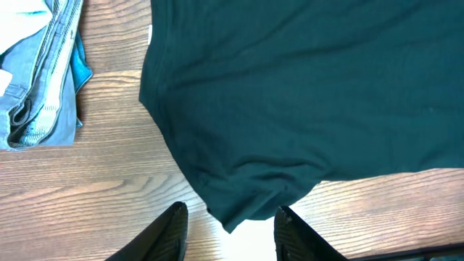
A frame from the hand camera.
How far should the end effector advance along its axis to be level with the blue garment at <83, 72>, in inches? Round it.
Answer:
about 9in
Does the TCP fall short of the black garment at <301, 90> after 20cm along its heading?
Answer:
yes
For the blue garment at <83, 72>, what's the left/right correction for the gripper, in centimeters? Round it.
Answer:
20cm to the left
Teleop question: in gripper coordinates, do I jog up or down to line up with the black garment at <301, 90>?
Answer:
down
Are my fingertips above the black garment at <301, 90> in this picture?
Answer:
no
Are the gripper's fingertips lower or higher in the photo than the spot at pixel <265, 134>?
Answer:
lower
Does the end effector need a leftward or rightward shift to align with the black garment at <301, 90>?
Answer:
right
